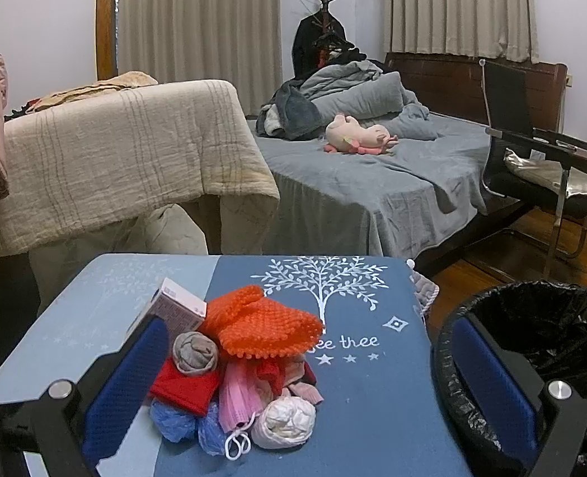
What's the distance from my viewpoint to the black chair at (507, 101)? (Unit: cm) Reply in plain English. Answer: 123.9 cm from the camera.
In this picture, how far from the camera is the beige blanket at (130, 171)? (Unit: cm) Reply in plain English. Answer: I'd estimate 68.4 cm.
How far is the pink face mask at (236, 403) to the point at (276, 242)? (Unit: cm) Reply in plain English. Answer: About 117.7 cm apart.
How far from the camera would you say the small carton at (175, 308) is? (Unit: cm) Reply in plain English. Answer: Close to 33.3 cm.
